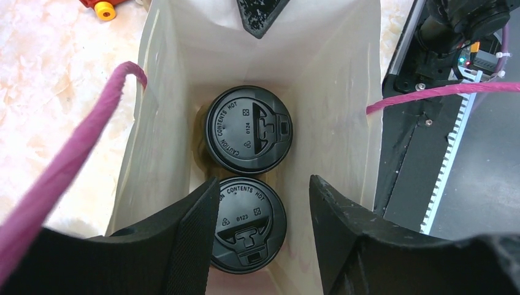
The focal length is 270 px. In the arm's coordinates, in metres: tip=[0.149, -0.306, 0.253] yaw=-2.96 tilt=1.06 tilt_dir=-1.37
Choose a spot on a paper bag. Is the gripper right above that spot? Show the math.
Paper bag: pixel (313, 59)
Spot straight below the gripper: (268, 188)
Gap right in the image ≈ 0.040 m
Gap up in the image ≈ 0.109 m
Image right, in the arm's axes = (cos(yaw), sin(yaw)) = (cos(-2.96), sin(-2.96)) = (-0.984, -0.181)
Image up, in the arm's axes = (-sin(yaw), cos(yaw)) = (0.181, -0.984)
Move = gap right * image right + gap up * image up = 0.040 * (-0.984, -0.181) + 0.109 * (0.181, -0.984) = (-0.020, -0.114) m
Target = tip + move = (0.149, -0.306) + (-0.020, -0.114) = (0.129, -0.420) m
Length of the move = sqrt((-0.020)^2 + (-0.114)^2) = 0.116 m
Lined up (within 0.02 m)? 0.116 >= 0.02, so no
